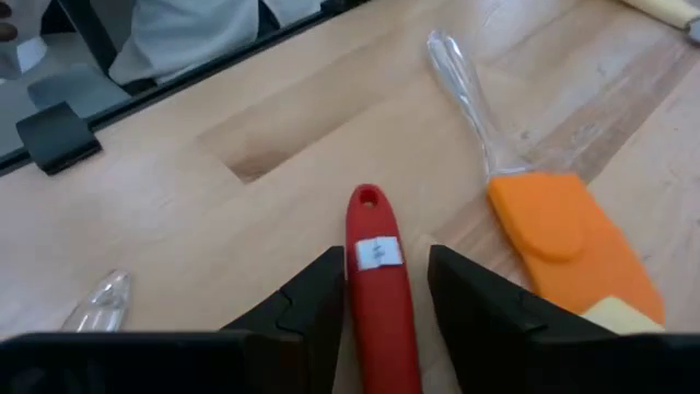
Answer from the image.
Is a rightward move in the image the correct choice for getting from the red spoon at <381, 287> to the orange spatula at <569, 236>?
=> yes
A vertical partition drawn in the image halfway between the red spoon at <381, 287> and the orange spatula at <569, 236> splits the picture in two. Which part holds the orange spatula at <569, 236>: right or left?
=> right
